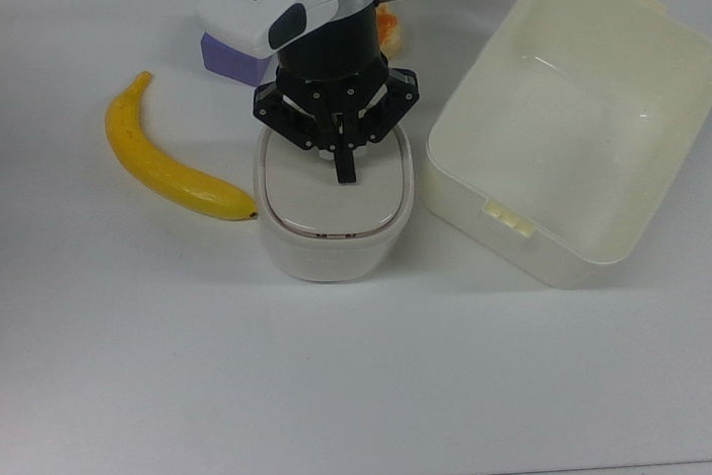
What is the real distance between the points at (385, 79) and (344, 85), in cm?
3.1
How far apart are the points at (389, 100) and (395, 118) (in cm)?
1.8
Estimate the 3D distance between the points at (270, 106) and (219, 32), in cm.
12.4
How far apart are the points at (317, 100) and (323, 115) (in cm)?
1.7
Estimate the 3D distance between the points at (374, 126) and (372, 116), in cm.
2.0
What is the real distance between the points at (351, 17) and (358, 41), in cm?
1.7
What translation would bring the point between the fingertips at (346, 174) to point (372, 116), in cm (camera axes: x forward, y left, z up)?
-3.2, -1.9, 4.8
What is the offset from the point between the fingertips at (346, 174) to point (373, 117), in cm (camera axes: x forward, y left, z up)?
-3.4, -2.0, 4.7
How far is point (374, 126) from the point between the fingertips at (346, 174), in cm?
6.8
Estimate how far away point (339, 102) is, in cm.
67.9
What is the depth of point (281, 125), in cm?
69.3
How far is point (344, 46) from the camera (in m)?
0.615
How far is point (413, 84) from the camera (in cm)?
67.9
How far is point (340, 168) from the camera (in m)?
0.726
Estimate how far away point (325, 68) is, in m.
0.625
